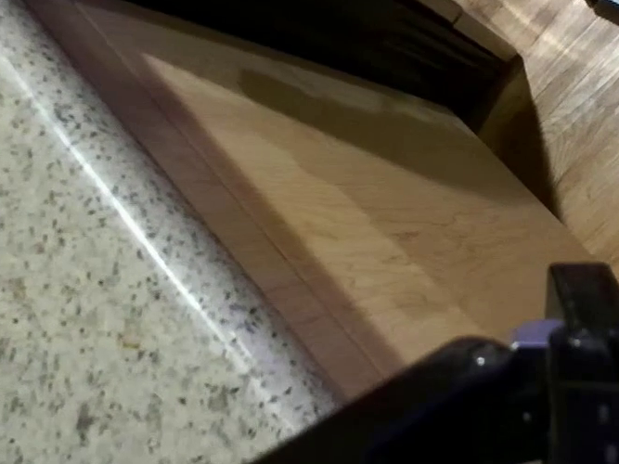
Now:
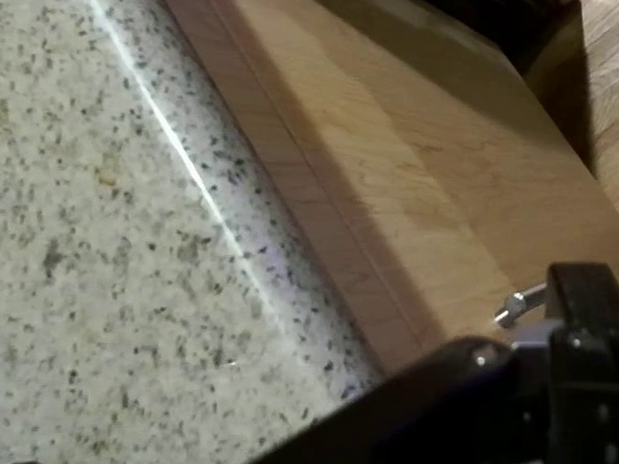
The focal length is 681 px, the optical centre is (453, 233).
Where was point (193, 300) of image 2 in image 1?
[229, 446]
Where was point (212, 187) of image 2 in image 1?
[233, 340]
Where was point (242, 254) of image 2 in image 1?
[270, 399]
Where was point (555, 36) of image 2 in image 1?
[502, 92]
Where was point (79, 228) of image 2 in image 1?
[108, 391]
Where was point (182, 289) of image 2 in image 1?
[217, 437]
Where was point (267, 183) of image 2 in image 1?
[280, 324]
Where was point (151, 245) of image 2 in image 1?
[182, 399]
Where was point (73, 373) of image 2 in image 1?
out of view
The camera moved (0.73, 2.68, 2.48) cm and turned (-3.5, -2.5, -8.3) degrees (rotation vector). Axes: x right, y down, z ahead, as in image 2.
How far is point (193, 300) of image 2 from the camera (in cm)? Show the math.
Match in image 1: (229, 446)
Lens distortion: small
Corrected for the turn = (229, 446) rotated by (3.5, 2.5, 8.3) degrees = (240, 367)
Parallax in y = 367 - 300 = 67 px
Pixels from centre = 367 - 233 = 134 px
Depth = (focal length · move down - pixels from centre · move ahead) / parallax = (681 · 2.68 - 134 · 2.48) / 67 = (1825.08 - 332.32) / 67 = 1492.76 / 67 = 22.3 cm
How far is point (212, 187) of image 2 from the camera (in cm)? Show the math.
Match in image 1: (233, 340)
Lens distortion: small
Corrected for the turn = (233, 340) rotated by (3.5, 2.5, 8.3) degrees = (257, 267)
Parallax in y = 267 - 187 = 80 px
Pixels from centre = 267 - 233 = 34 px
Depth = (focal length · move down - pixels from centre · move ahead) / parallax = (681 · 2.68 - 34 · 2.48) / 80 = (1825.08 - 84.32) / 80 = 1740.76 / 80 = 21.8 cm
